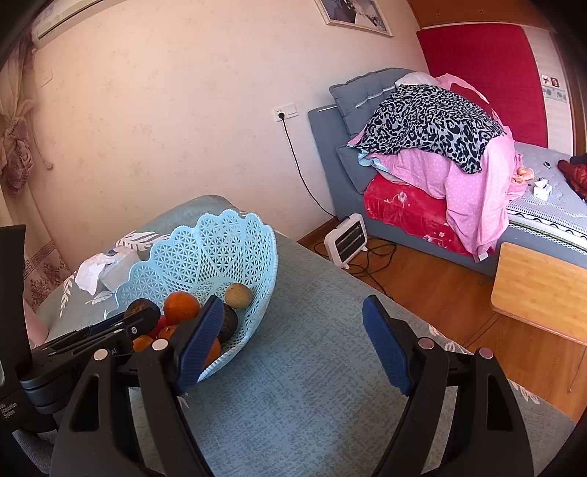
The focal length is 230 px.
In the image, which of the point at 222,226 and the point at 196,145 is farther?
the point at 196,145

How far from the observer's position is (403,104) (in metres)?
1.077

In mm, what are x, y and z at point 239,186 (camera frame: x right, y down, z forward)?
(-295, -307, 1235)

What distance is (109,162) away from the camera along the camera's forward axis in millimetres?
799

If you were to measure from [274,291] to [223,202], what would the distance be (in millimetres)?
382

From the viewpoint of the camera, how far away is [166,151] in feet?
3.143

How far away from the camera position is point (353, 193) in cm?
141.7

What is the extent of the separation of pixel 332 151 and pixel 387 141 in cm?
37.6

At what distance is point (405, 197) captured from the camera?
1095 mm

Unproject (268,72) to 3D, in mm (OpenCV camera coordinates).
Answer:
(-137, -1042, 1104)

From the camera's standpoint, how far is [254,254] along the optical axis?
0.234m

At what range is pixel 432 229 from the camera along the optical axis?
994mm

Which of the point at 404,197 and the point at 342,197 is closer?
the point at 404,197

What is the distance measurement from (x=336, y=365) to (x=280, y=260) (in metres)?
0.142

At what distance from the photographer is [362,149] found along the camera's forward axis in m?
1.220

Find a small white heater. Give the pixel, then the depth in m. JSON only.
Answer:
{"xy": [347, 240], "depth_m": 1.288}

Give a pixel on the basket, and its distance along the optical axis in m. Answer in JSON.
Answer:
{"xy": [206, 252], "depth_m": 0.274}

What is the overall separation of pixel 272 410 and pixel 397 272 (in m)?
1.179

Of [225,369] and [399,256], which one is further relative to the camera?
[399,256]
